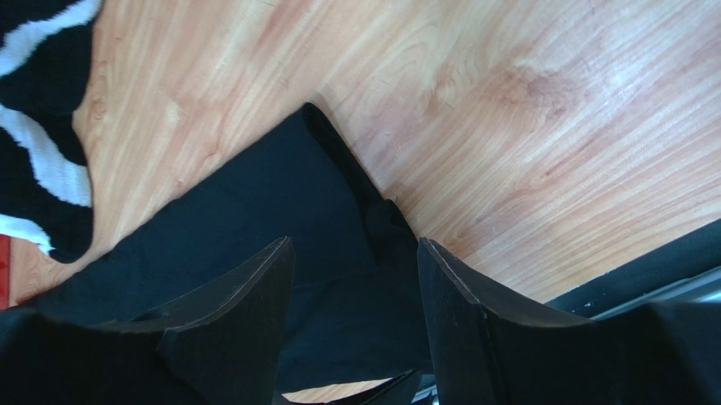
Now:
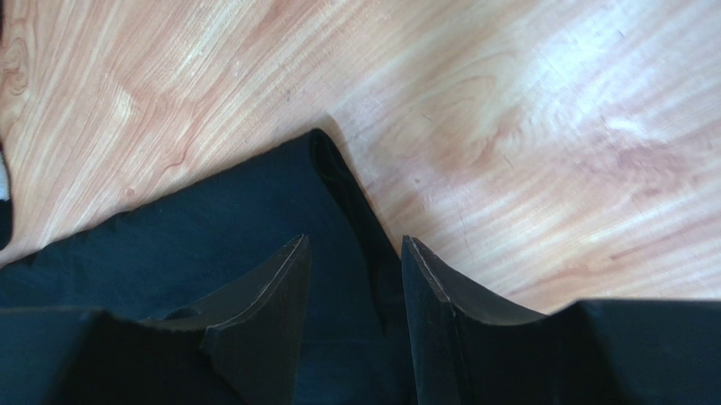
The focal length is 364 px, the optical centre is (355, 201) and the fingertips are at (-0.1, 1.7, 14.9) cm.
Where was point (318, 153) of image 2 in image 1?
[311, 121]
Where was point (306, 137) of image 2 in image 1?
[300, 110]
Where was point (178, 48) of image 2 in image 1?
[208, 62]
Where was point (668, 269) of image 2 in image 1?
[591, 175]
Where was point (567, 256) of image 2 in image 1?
[512, 179]
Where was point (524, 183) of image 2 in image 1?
[465, 122]
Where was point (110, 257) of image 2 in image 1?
[166, 242]
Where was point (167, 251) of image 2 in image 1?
[209, 229]
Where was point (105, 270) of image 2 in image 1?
[163, 255]
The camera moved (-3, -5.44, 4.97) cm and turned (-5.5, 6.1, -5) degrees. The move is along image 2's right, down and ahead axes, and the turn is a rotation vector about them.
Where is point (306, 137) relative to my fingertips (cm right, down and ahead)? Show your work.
Same point in image 1: (300, 110)
Lens distortion: small
Without the rotation = (300, 110) rotated by (5.5, -6.1, 5) degrees = (267, 63)
Disparity in y = 63 - 137 = -74 px
Pixels from centre = 63 - 201 = -138 px
Depth = (focal length × move down - pixels from centre × move ahead) / disparity = (364 × (-5.44) - (-138) × 4.97) / (-74) = (-1980.16 - (-685.86)) / (-74) = -1294.3 / (-74) = 17.5 cm
Right of the camera = (x - centre x) × depth / focal length = (306 - 355) × 17.5 / 364 = -2.4 cm
Down from the camera = (y - centre y) × depth / focal length = (137 - 201) × 17.5 / 364 = -3.1 cm
From the fingertips = (right, down, depth) - fingertips = (-2.4, -3.1, 17.5) - (-0.1, 1.7, 14.9) = (-2.3, -4.8, 2.6) cm
Would closing now pinch that exact spot? no
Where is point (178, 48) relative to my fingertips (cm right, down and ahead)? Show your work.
Same point in image 1: (208, 62)
Lens distortion: small
Without the rotation = (208, 62) rotated by (5.5, -6.1, 5) degrees = (168, -4)
Disparity in y = -4 - 48 = -52 px
Pixels from centre = -4 - 201 = -205 px
Depth = (focal length × move down - pixels from centre × move ahead) / disparity = (364 × (-5.44) - (-205) × 4.97) / (-52) = (-1980.16 - (-1018.85)) / (-52) = -961.31 / (-52) = 18.5 cm
Right of the camera ≈ -9.1 cm
Down from the camera ≈ -7.9 cm
From the fingertips = (right, down, depth) - fingertips = (-9.1, -7.9, 18.5) - (-0.1, 1.7, 14.9) = (-9.0, -9.6, 3.6) cm
Would closing now pinch that exact spot? no
